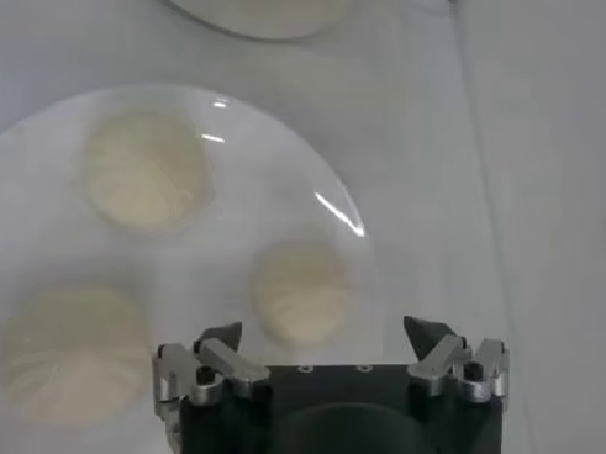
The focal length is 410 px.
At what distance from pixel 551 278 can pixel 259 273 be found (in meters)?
0.336

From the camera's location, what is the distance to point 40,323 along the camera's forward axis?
24.2cm

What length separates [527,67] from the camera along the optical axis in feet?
1.558

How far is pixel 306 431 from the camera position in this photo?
0.129m

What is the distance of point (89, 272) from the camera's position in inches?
10.31

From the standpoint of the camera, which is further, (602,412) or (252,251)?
(602,412)

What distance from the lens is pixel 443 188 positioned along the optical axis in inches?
18.35

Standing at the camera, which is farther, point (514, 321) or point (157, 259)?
point (514, 321)

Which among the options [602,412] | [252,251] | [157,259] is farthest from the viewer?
[602,412]

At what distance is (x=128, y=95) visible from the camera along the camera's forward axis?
27.7 cm

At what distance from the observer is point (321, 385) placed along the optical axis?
5.99 inches

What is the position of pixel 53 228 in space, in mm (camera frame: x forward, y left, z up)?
(255, 157, -1)

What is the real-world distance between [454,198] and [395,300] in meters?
0.157

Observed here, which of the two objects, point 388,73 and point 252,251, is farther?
point 388,73

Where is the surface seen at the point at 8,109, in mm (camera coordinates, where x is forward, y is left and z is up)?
(263, 190, 76)

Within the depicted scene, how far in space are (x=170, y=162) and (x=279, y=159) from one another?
0.088 m

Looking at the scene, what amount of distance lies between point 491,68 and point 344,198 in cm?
31.0

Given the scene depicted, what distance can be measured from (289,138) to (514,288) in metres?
0.334

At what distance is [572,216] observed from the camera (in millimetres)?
431

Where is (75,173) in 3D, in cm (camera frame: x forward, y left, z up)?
(26.2, 14.6, 3.4)

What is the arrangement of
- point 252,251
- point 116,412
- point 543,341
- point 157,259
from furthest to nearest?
1. point 543,341
2. point 252,251
3. point 157,259
4. point 116,412

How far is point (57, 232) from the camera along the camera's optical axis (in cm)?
25.6

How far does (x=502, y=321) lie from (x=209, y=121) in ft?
1.308
